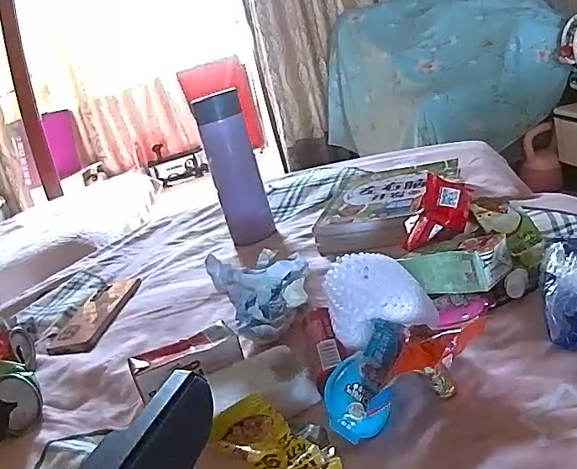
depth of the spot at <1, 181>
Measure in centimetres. roughly 247.6 centimetres
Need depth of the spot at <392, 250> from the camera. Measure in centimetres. roughly 53.5 centimetres
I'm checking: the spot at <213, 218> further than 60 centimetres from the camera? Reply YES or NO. YES
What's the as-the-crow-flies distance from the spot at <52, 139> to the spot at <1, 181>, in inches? roughly 40.1 inches
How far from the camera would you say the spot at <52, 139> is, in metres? roughly 3.410 metres
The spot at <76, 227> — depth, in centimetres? roughly 176.3 centimetres
